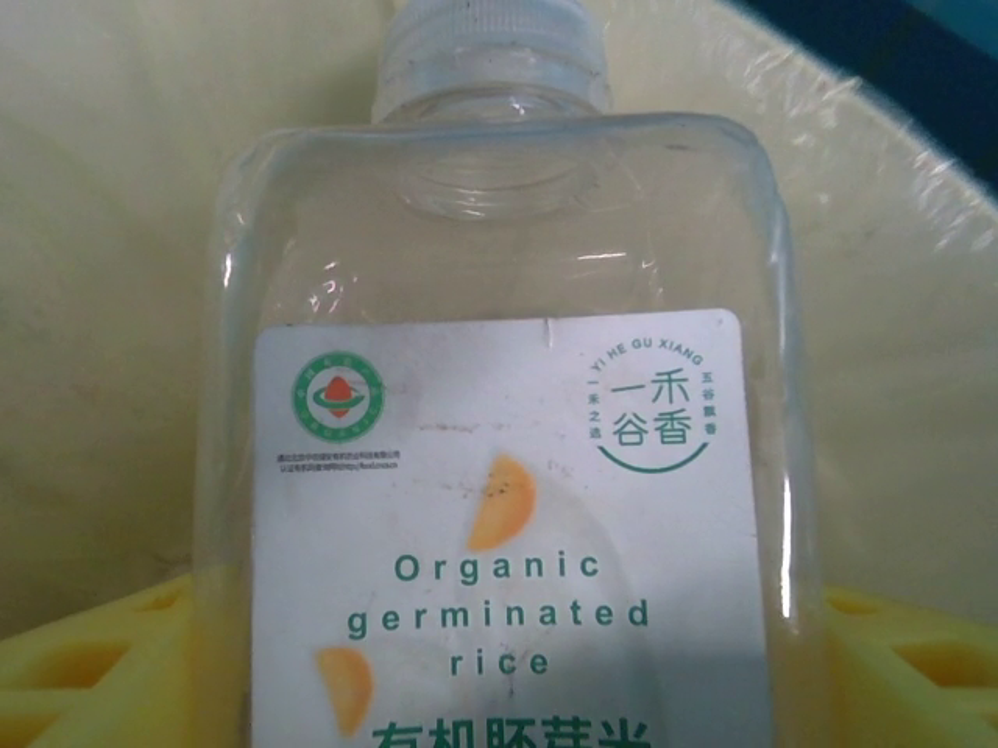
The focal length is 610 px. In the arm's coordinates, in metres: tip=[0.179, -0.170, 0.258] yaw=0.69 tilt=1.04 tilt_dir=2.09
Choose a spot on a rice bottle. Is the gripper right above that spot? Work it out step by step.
Rice bottle: pixel (499, 469)
Spot straight below the gripper: (510, 606)
Offset right in the image: about -0.010 m
Offset up in the image: about 0.008 m
Image right, in the arm's axes = (cos(yaw), sin(yaw)) = (cos(0.69), sin(0.69)) = (0.771, 0.637)
Image up, in the arm's axes = (-sin(yaw), cos(yaw)) = (-0.637, 0.771)
Move = offset right * image right + offset up * image up = -0.010 * (0.771, 0.637) + 0.008 * (-0.637, 0.771) = (-0.013, 0.000) m
Goal = tip + move = (0.179, -0.170) + (-0.013, 0.000) = (0.166, -0.170) m
Distance to move = sqrt((-0.013)^2 + 0.000^2) = 0.013 m
Lined up (within 0.02 m)? 0.013 < 0.02, so yes
